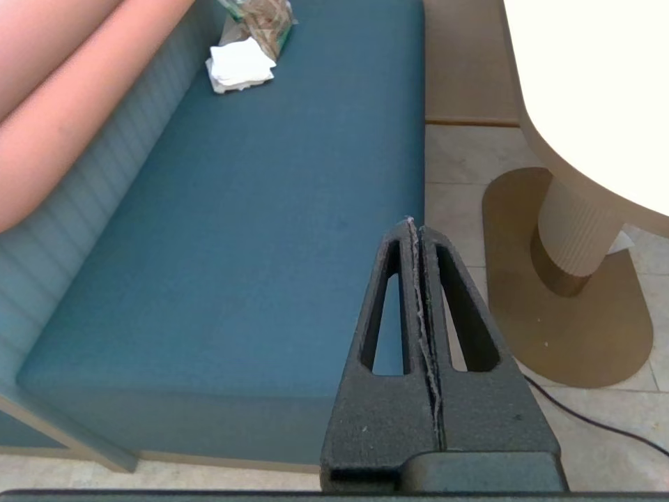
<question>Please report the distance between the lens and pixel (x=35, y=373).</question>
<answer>636 millimeters.</answer>
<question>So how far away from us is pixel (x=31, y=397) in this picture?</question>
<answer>675 millimeters.</answer>
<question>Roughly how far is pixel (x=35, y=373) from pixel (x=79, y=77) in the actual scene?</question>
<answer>394 millimeters.</answer>
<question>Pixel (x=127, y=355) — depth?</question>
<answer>625 millimeters.</answer>
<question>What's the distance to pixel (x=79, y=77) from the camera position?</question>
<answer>633 millimeters.</answer>
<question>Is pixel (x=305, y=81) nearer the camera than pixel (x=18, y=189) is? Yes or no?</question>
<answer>No.</answer>
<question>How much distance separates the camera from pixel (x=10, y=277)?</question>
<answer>627 millimeters.</answer>
